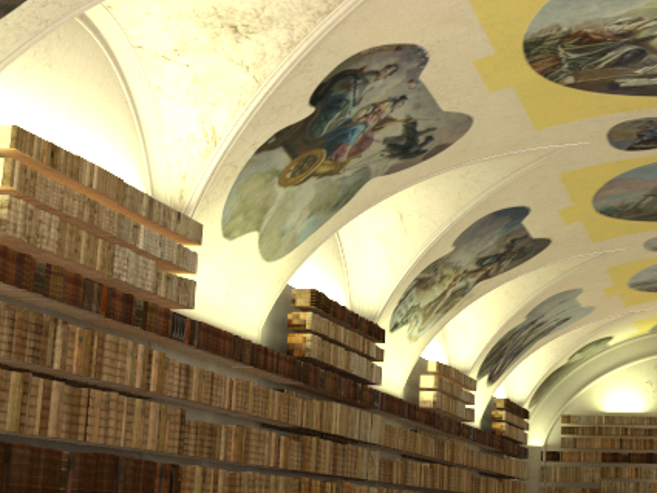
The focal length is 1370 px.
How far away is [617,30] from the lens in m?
15.6

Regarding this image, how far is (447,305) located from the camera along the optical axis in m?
25.2

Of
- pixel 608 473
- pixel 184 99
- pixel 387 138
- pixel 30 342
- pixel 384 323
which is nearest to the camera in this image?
pixel 30 342

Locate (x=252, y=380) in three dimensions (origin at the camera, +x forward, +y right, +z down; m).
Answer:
(17.98, -0.96, 1.74)

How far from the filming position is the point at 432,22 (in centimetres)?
1468

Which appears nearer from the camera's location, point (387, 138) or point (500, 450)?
point (387, 138)

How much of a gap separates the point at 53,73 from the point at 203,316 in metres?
4.17

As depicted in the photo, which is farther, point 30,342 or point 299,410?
point 299,410

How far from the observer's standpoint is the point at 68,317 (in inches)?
530

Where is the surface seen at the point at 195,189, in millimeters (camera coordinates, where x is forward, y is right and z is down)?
(15077, -1413, -617)

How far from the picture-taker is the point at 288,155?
631 inches

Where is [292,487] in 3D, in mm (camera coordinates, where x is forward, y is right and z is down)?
(17729, -440, 3082)

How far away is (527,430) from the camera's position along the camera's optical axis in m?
36.8

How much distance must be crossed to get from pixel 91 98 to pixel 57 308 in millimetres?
2530

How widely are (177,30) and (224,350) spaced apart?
3.64 m

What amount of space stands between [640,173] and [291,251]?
685 cm

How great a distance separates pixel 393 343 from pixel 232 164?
30.8 ft

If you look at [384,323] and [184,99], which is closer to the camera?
[184,99]

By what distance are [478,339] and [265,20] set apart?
55.0 feet

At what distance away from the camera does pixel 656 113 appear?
18755mm

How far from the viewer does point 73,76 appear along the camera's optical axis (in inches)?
534

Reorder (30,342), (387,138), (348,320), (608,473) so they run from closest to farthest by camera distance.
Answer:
(30,342)
(387,138)
(348,320)
(608,473)

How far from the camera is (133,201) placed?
1325 cm
